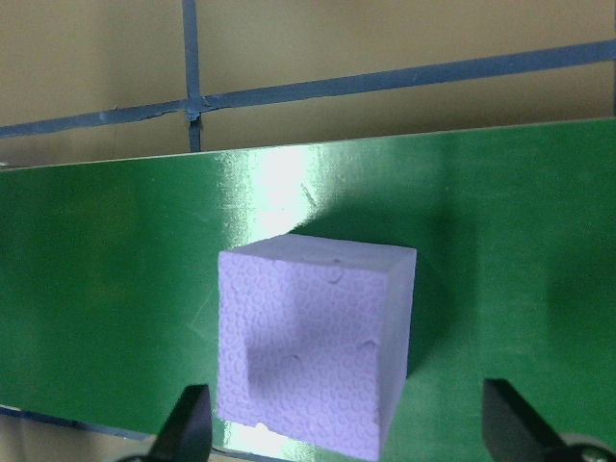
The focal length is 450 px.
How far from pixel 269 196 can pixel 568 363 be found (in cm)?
14.0

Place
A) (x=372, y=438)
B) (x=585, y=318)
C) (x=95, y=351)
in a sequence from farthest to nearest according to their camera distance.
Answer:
1. (x=95, y=351)
2. (x=585, y=318)
3. (x=372, y=438)

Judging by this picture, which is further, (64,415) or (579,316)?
(64,415)

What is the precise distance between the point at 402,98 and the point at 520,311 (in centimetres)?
13.1

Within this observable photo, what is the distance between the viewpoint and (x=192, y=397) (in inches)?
5.27

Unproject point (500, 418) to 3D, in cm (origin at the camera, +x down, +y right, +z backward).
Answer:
(5.6, 5.6, -13.1)

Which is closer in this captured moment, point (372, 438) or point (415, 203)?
point (372, 438)

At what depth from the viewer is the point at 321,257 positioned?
0.522ft

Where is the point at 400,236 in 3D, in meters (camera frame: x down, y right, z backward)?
(0.002, 0.037, -0.187)

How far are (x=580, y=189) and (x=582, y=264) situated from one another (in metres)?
0.028

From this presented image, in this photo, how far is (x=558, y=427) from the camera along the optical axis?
17.3 cm

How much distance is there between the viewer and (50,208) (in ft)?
0.838

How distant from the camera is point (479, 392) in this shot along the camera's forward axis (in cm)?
18.2

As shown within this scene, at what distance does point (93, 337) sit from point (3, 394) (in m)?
0.091

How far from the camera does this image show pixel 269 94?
0.273 metres

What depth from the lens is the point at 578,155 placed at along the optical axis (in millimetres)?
161

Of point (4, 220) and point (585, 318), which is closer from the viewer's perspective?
point (585, 318)

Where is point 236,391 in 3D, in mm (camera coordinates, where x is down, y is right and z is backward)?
(59, -28, -164)

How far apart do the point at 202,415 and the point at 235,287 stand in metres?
0.044

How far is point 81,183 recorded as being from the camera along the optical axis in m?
0.245

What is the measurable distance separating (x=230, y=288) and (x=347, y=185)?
6.8cm

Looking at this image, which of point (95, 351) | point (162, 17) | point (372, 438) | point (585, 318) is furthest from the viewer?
point (162, 17)

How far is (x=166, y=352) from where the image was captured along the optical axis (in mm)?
236
